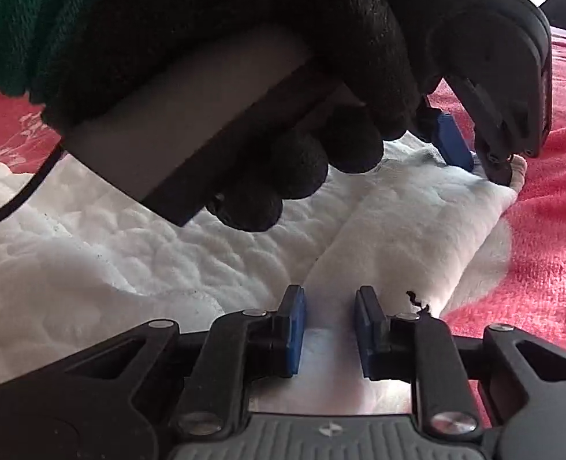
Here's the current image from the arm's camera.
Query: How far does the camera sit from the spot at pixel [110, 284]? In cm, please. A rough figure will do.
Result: 15 cm.
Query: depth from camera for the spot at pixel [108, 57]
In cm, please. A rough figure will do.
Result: 9 cm.
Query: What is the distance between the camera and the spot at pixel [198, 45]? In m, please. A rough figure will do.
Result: 0.10 m.
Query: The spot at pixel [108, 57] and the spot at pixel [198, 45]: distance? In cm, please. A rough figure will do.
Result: 2 cm.
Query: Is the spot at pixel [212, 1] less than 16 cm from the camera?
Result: Yes.
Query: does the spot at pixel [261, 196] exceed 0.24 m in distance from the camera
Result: No.
